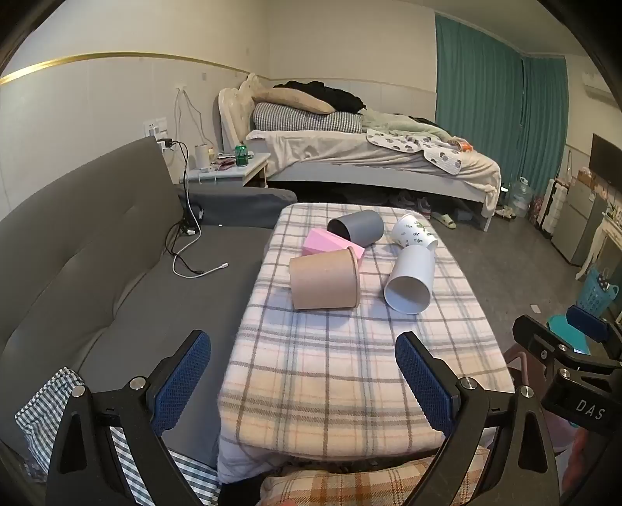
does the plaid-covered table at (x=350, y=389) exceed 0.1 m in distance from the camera yes
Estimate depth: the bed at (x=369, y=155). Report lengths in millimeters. 1426 mm
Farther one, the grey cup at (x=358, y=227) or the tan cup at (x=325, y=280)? the grey cup
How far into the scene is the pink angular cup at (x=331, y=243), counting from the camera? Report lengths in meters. 0.385 m
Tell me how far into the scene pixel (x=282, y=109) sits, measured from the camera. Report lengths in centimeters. 153.3 cm
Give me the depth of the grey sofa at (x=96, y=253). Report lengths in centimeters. 51.8 cm
